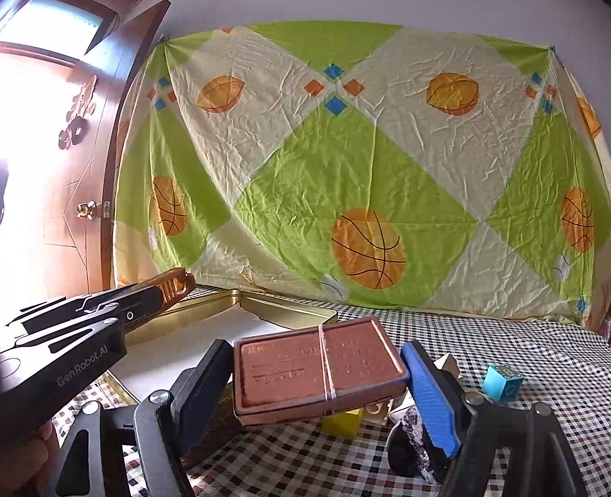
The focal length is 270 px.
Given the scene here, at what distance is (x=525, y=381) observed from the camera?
0.220 meters

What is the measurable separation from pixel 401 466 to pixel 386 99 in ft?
2.012

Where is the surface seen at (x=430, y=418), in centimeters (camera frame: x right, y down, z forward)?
(4.3, 5.8, 7.0)

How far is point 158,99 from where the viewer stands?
2.078 ft

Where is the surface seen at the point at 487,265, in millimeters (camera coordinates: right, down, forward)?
(381, 28, 457)

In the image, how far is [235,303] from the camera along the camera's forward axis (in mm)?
446

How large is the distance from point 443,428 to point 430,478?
117 mm

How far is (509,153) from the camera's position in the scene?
16.95 inches

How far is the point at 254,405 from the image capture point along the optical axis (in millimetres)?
86

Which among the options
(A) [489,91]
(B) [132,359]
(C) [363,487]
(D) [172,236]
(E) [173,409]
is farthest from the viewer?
(D) [172,236]

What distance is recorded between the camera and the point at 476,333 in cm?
39.4

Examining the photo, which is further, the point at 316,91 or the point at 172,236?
the point at 172,236

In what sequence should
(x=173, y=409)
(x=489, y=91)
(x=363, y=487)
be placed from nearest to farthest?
(x=173, y=409) → (x=363, y=487) → (x=489, y=91)

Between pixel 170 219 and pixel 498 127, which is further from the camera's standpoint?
pixel 170 219

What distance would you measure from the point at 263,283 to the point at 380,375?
533 millimetres

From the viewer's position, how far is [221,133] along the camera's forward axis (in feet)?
1.916

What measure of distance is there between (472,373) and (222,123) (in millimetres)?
710

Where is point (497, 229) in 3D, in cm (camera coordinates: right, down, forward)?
(40.2, -4.9, 44.8)

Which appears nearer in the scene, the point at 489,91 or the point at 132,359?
the point at 132,359

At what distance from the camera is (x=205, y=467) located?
0.411ft

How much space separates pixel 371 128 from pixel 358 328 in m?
0.496

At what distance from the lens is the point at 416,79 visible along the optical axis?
47.4cm

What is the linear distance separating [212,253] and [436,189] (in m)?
0.531
